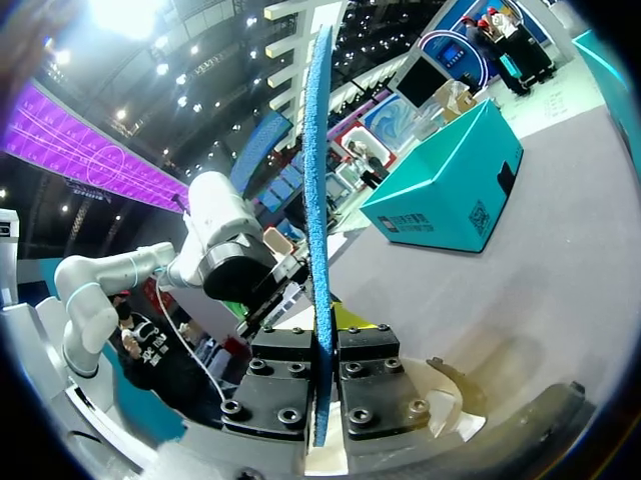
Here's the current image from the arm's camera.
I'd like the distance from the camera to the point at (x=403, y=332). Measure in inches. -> ~11.2 in
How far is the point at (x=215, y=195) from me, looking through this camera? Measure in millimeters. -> ~308 mm
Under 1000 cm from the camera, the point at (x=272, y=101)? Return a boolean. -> True
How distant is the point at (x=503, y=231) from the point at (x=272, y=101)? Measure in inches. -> ~342.6 in
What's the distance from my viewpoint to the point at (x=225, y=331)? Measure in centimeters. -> ~433.9 cm
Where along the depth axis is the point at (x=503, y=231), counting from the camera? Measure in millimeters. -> ~243 mm
